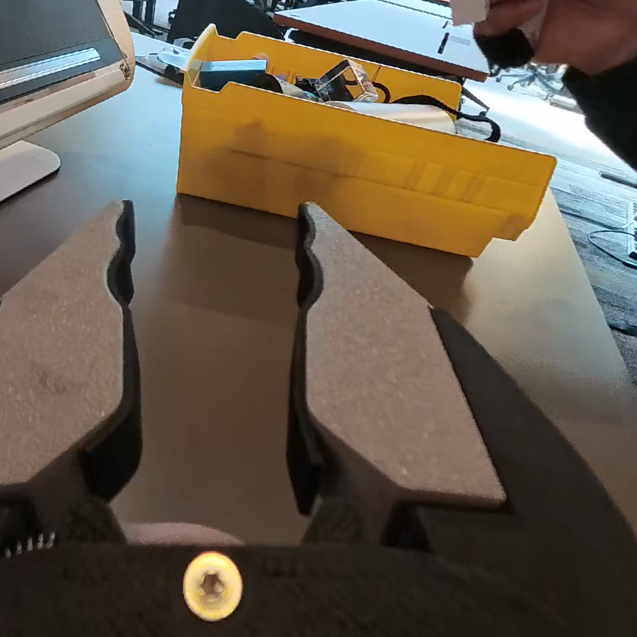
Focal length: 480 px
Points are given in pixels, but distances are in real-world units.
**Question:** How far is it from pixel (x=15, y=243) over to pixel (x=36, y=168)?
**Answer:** 0.102 m

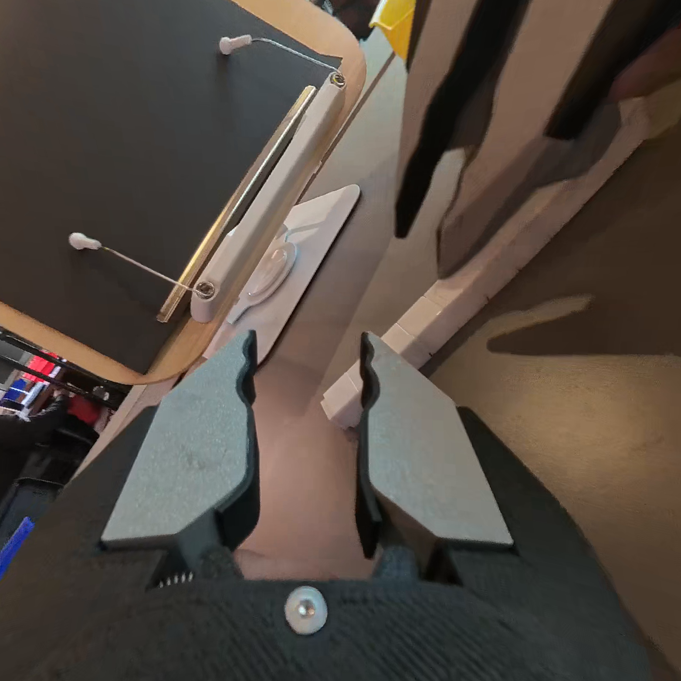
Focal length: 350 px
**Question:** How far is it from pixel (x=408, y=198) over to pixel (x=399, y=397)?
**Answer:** 0.112 m

